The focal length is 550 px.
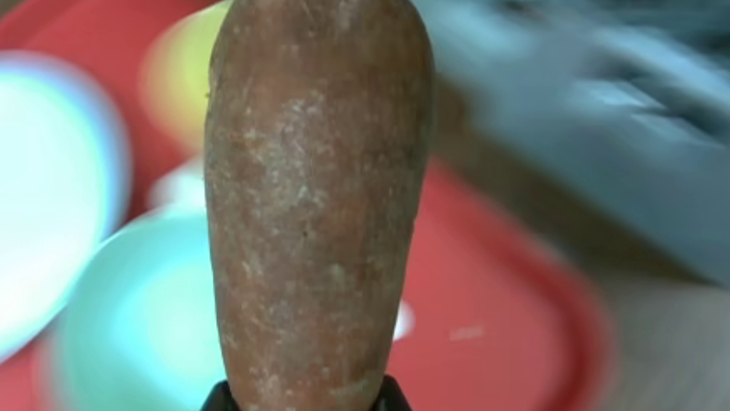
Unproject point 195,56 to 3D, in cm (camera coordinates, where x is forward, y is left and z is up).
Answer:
(27.5, 8.8, 7.7)

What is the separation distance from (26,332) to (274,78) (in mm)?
272

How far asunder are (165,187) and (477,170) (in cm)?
18.3

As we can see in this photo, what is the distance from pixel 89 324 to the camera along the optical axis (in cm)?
25.7

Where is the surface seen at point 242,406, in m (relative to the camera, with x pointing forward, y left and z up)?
(0.092, 0.021, -0.035)

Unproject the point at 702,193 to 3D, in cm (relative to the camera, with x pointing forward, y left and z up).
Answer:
(26.8, -15.5, 0.5)

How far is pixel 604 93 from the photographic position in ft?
0.843

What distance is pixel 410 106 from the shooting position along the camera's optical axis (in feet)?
0.263

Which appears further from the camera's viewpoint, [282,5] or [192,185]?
[192,185]

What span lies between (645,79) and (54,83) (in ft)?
1.083

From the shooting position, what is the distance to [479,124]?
13.08 inches

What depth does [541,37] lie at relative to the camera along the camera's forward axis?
0.843ft

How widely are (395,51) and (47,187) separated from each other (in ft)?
0.977

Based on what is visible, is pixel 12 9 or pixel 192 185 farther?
pixel 12 9

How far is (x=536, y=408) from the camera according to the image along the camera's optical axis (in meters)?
0.278

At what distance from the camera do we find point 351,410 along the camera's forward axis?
9.0 cm

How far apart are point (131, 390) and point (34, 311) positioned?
7.6cm

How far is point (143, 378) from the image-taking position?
0.868ft

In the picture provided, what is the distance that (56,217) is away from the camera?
0.299 metres

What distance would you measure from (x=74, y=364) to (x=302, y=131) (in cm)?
23.2

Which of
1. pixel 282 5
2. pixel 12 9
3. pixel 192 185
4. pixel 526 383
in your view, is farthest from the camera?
pixel 12 9

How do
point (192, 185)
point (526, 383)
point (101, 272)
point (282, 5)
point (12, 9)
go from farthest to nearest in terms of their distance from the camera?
point (12, 9) → point (192, 185) → point (526, 383) → point (101, 272) → point (282, 5)

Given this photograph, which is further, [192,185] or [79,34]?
[79,34]
